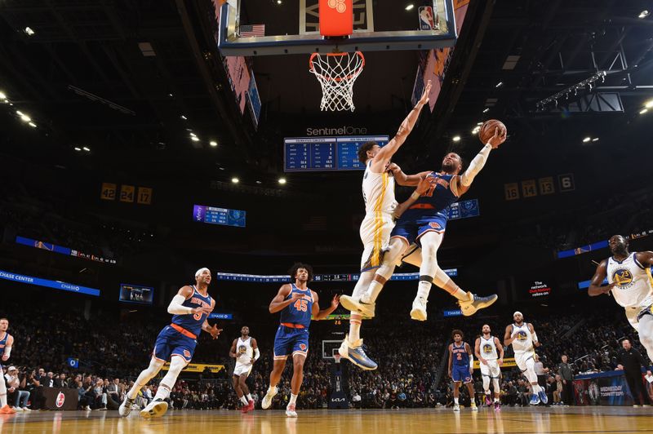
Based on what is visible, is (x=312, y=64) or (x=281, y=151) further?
(x=281, y=151)

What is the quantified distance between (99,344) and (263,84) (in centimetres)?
1603

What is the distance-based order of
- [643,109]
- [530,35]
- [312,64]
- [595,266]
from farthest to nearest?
1. [595,266]
2. [643,109]
3. [530,35]
4. [312,64]

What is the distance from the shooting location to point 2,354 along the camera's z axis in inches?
398

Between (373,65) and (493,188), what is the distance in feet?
45.9

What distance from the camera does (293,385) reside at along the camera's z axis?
26.9 ft

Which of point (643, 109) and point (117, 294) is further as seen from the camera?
point (117, 294)

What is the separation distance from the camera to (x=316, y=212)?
30.9 m

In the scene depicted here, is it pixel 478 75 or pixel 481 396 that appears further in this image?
pixel 481 396

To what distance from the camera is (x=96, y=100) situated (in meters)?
18.3

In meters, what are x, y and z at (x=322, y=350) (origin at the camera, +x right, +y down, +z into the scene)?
(-0.27, 7.93, 29.14)

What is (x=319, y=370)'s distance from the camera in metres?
26.5

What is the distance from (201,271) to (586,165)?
25.3 meters

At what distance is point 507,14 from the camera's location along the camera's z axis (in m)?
12.8

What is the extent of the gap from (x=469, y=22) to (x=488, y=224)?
20.1m

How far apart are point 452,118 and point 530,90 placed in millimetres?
2864

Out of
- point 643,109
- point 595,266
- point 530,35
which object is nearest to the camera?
point 530,35

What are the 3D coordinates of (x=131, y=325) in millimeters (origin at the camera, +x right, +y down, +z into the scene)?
(-11348, 6305, 28594)

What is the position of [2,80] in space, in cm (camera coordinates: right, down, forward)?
(-1063, -449, 1611)

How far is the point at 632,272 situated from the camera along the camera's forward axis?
689cm

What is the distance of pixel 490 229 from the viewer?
30609 millimetres

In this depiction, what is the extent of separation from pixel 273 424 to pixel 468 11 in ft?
34.1

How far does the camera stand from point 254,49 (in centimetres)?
707
